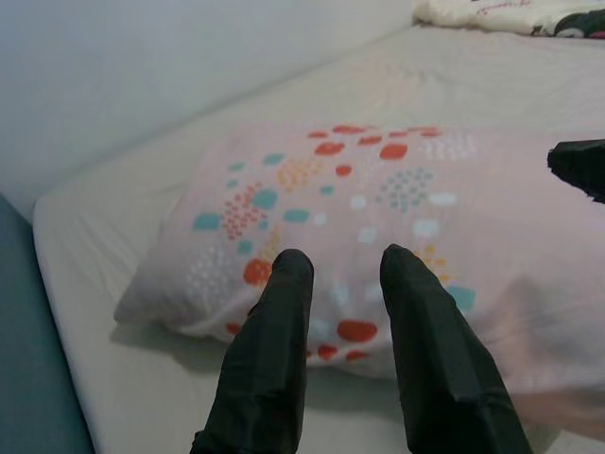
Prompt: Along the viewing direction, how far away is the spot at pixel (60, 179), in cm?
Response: 82.7 cm

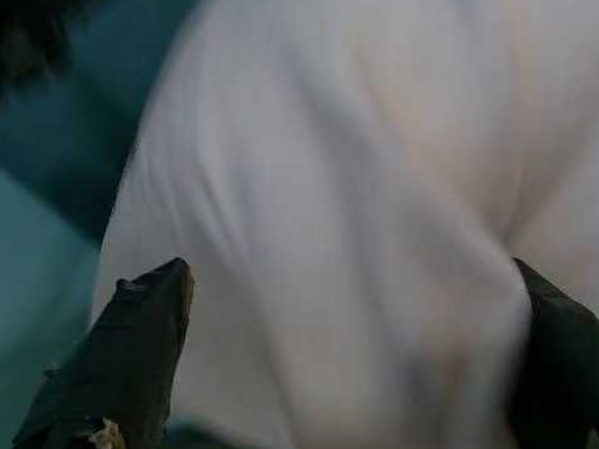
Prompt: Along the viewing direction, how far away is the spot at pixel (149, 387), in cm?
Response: 7.9 cm

